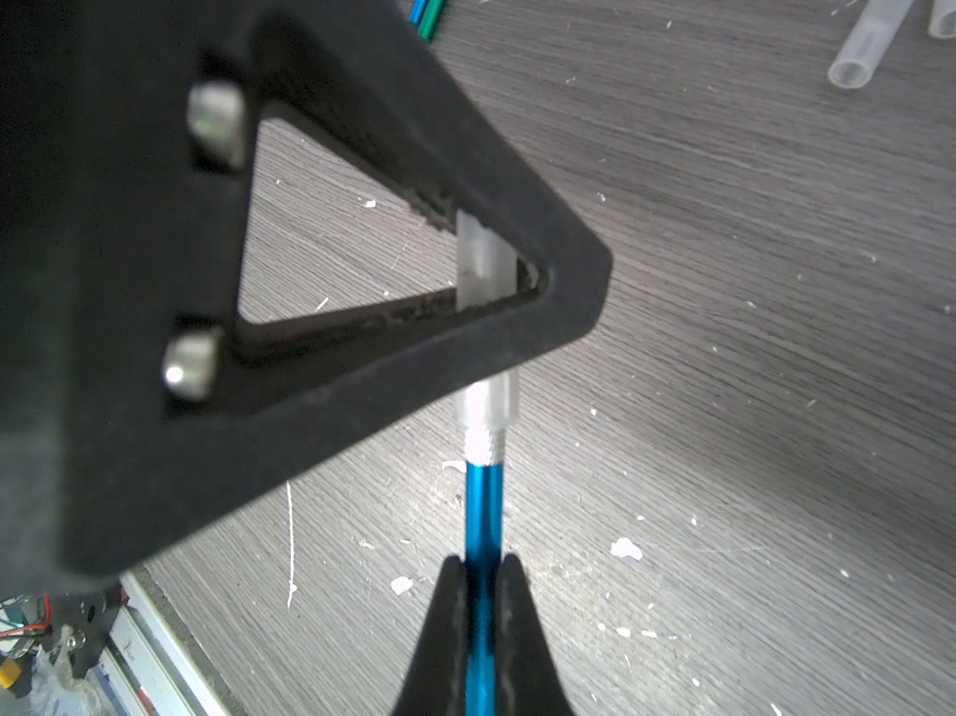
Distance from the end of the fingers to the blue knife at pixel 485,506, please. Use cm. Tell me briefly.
Around 2.6 cm to the blue knife at pixel 485,506.
